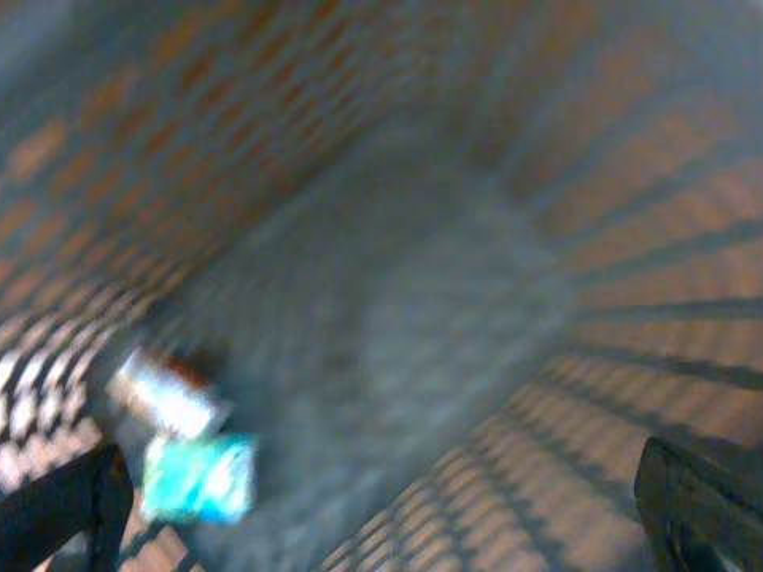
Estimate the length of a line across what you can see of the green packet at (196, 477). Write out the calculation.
Real span ≈ 7.9 cm
Edge pixels: (144, 476), (252, 479)
Apparent span = sqrt((252 - 144)^2 + (479 - 476)^2) = 108 px
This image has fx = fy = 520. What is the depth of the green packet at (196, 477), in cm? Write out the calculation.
Distance = focal length * real span / apparent span = 520 * 7.9 / 108 = 38.0 cm
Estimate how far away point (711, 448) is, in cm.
19.5
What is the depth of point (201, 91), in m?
0.249
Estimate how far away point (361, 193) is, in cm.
41.1
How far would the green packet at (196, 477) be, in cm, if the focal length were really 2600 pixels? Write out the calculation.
Distance = focal length * real span / apparent span = 2600 * 7.9 / 108 = 190.2 cm
